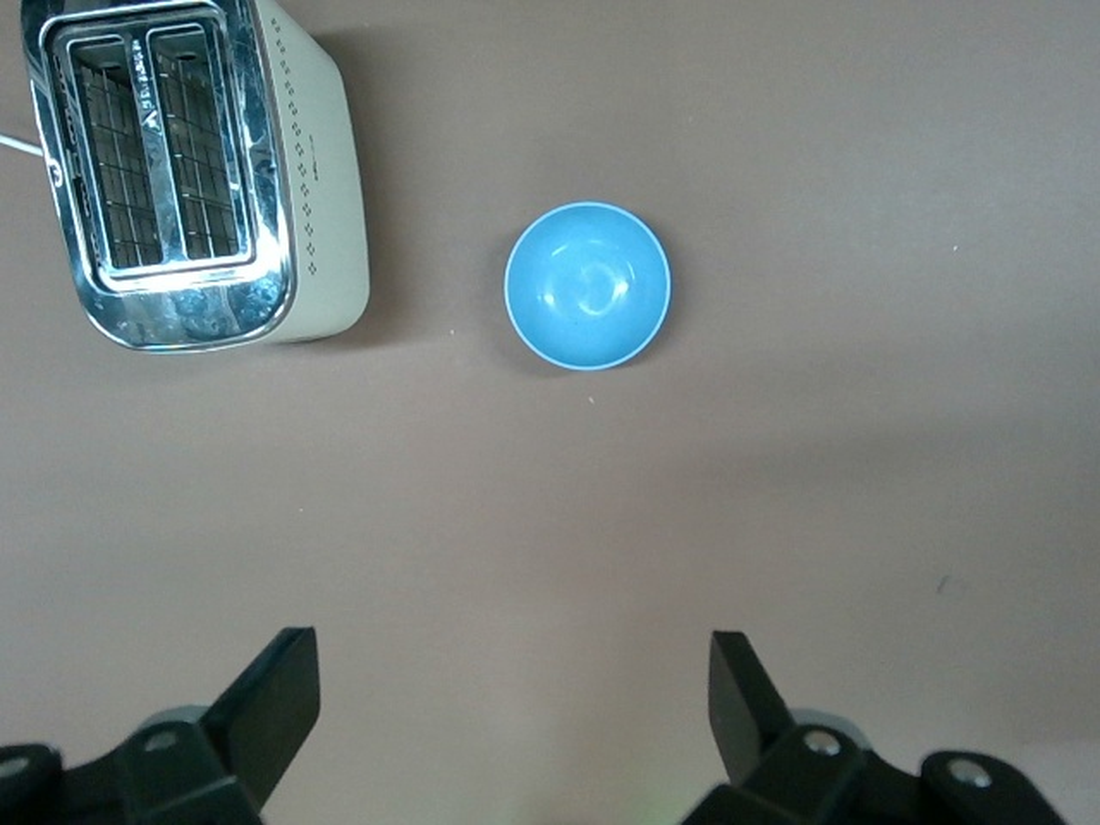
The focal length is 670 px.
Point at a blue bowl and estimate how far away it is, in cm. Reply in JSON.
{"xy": [586, 275], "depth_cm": 57.2}
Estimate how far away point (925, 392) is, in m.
0.593
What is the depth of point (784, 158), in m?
0.570
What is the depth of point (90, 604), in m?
0.663
